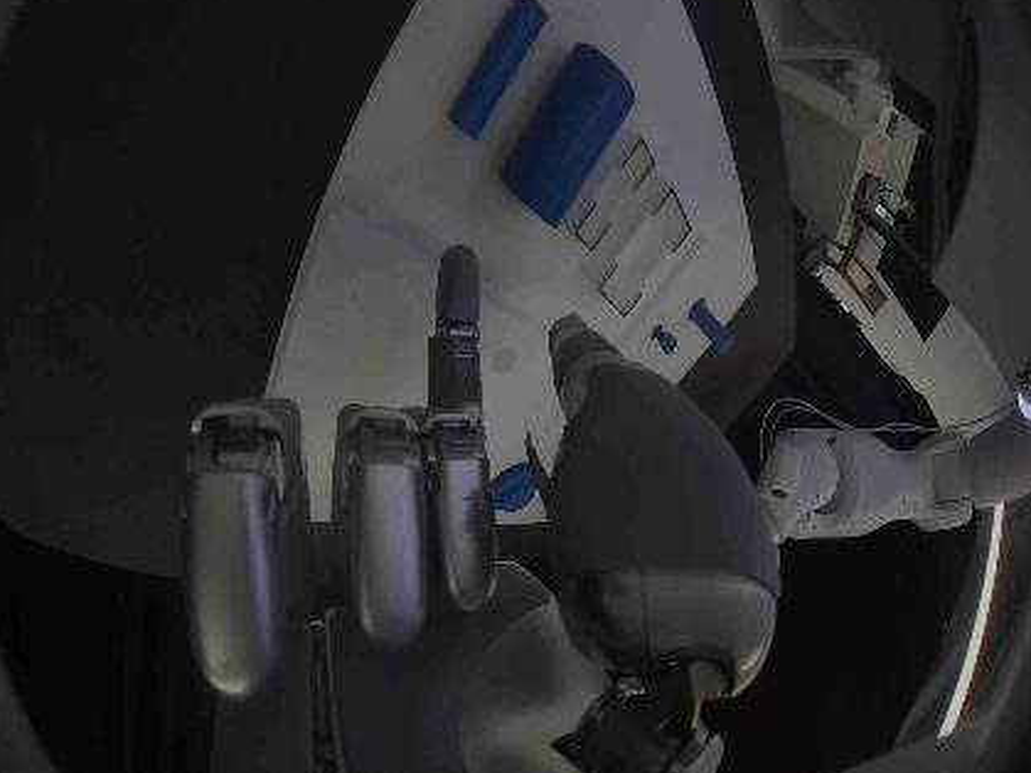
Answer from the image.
The length of the blue cylinder at column 589, row 99 is what, in cm? Tell me briefly. -> Approximately 6.0 centimetres.
How much distance separates the camera from the blue cylinder at column 589, row 99, in cm? Tell me briefly. -> Around 11.1 centimetres.
